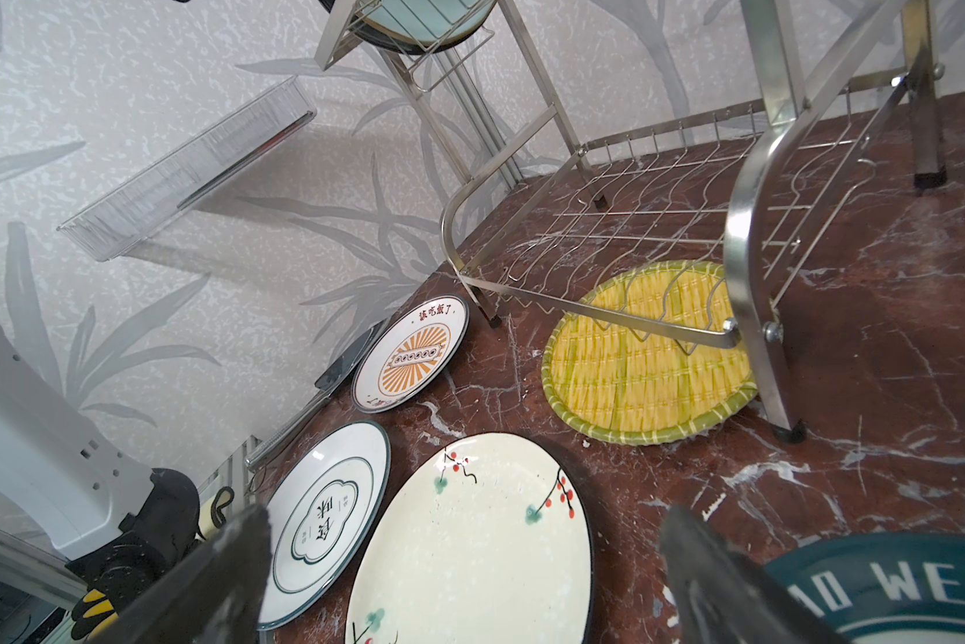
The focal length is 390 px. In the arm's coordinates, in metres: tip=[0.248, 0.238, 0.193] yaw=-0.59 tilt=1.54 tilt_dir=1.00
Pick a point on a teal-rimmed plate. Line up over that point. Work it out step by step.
Teal-rimmed plate: at (912, 586)
Spot straight below the gripper: below the image
Gap right in the image: about 0.110 m
Gap up in the image: about 0.025 m
Image right, in the arm's axes = (cos(yaw), sin(yaw)) = (cos(-0.59), sin(-0.59)) = (0.831, -0.556)
Image up, in the arm's axes = (-sin(yaw), cos(yaw)) = (0.556, 0.831)
Move = gap right * image right + gap up * image up = 0.110 * (0.831, -0.556) + 0.025 * (0.556, 0.831) = (0.105, -0.040) m
New position = tip + move = (0.248, 0.238) + (0.105, -0.040) = (0.353, 0.198) m
Length of the move = sqrt(0.105^2 + (-0.040)^2) = 0.112 m
Lined up already (within 0.02 m)? 0.112 >= 0.02, so no
